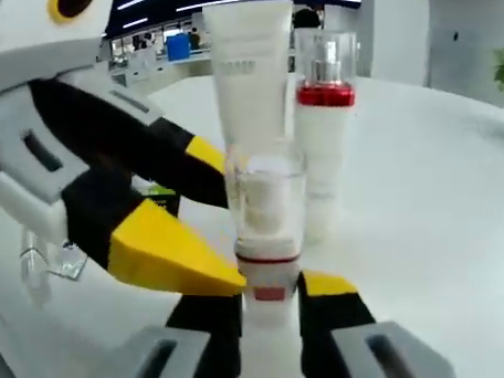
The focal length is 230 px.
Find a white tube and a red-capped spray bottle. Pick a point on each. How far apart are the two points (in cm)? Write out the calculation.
White tube: at (249, 32), depth ≈ 12.8 cm
Red-capped spray bottle: at (325, 54), depth ≈ 12.5 cm
Offset across the image ≈ 5.0 cm
Depth offset = 12.8 - 12.5 = 0.3 cm
Total distance = √(offset across the image² + depth offset²) = √(5.0² + 0.3²) = 5.0 cm
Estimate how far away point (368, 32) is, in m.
2.129
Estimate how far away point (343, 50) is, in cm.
12.2
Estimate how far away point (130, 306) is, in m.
0.133
